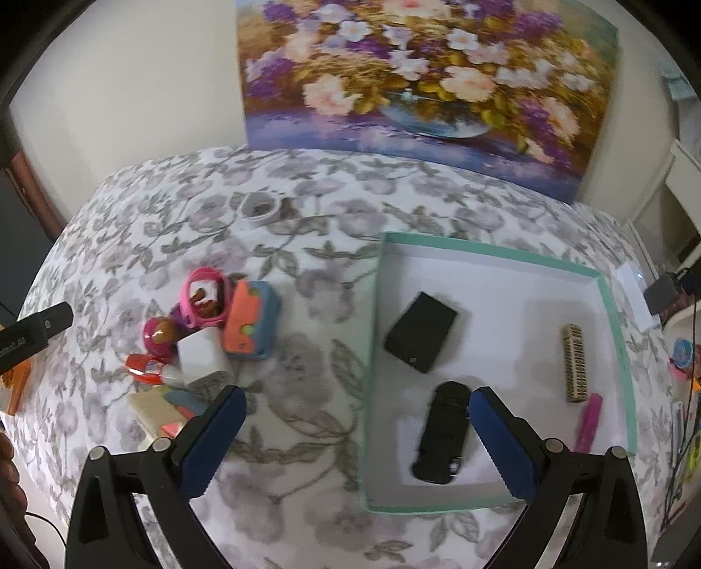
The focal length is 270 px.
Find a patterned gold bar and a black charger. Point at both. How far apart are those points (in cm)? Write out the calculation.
Patterned gold bar: at (574, 362), depth ≈ 19.4 cm
Black charger: at (420, 331), depth ≈ 19.7 cm
Gap in the image plane ≈ 16.9 cm
Depth gap = 19.7 - 19.4 = 0.3 cm
Straight-line distance = √(gap in the image plane² + depth gap²) = √(16.9² + 0.3²) = 16.9 cm
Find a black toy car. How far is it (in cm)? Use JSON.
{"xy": [443, 430], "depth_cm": 16.4}
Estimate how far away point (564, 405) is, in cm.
18.9
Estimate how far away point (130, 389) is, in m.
0.192
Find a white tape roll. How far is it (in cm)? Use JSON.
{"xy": [260, 205], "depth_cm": 30.8}
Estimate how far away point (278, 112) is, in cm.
33.4
